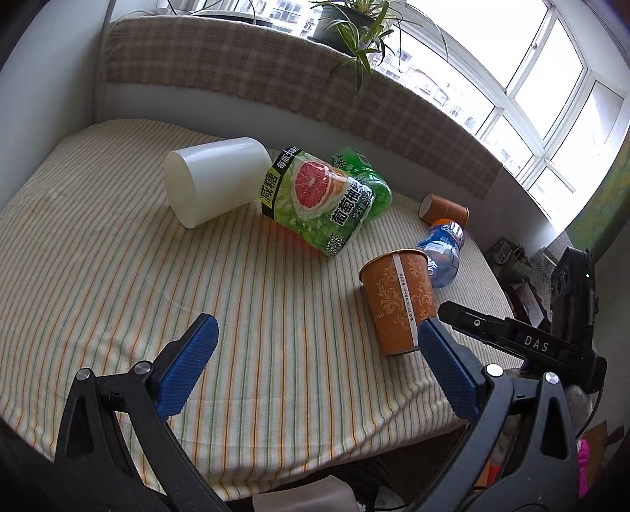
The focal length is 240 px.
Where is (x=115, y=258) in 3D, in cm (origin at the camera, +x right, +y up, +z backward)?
(-16.6, -0.7, -15.1)

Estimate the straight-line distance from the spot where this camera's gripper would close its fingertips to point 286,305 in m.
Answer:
0.074

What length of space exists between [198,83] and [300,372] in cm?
42.9

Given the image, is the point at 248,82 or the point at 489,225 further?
the point at 489,225

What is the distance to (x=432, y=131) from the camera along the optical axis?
40.0cm

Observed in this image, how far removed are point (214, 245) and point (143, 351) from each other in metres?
0.113

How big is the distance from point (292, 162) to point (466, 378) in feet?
0.670

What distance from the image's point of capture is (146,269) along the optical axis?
161mm

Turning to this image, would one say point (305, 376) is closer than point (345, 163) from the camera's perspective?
Yes

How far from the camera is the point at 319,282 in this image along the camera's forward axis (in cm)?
23.0

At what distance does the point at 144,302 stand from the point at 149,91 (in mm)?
380

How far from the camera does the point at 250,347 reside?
0.531 ft

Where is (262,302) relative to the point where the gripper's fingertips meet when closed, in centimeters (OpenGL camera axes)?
(-4.3, -0.8, -6.0)

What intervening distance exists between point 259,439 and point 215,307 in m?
0.102

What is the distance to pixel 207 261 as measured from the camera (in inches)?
7.61

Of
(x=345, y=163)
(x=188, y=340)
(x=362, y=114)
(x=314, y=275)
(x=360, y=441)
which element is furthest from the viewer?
(x=362, y=114)

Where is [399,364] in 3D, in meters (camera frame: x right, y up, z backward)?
(0.080, -0.108, -0.202)

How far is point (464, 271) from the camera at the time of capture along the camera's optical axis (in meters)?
0.374

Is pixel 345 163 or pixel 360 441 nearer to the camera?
pixel 360 441

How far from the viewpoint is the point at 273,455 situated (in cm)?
11.3

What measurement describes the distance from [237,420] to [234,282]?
0.358 ft

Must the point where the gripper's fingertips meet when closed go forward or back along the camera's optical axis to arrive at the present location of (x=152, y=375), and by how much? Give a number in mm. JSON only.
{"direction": "back", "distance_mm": 72}

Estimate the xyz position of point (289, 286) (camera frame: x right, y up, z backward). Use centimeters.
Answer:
(-2.4, -3.2, -21.2)

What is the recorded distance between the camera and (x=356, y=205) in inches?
7.93

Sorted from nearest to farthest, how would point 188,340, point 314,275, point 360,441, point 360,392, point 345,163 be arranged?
point 188,340 < point 360,441 < point 360,392 < point 314,275 < point 345,163

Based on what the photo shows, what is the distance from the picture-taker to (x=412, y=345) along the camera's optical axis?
0.169 meters

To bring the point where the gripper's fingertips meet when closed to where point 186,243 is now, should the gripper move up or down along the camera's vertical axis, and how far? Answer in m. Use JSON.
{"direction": "up", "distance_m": 0.041}
